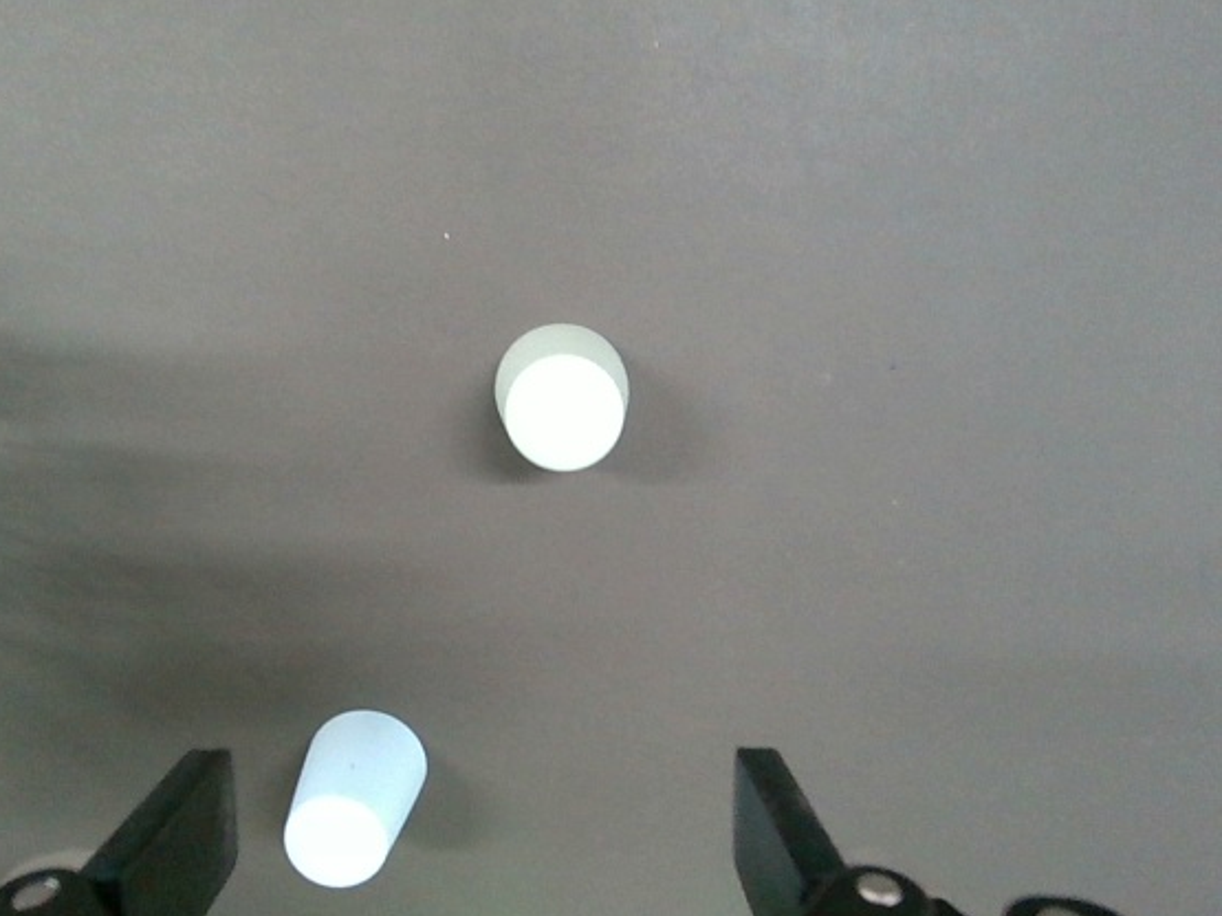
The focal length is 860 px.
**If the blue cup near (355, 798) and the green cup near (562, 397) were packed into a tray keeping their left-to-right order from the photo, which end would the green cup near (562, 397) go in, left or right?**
right

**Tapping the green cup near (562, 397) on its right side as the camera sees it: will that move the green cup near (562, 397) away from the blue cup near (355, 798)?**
no

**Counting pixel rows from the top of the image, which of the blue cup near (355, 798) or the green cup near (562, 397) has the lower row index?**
the green cup

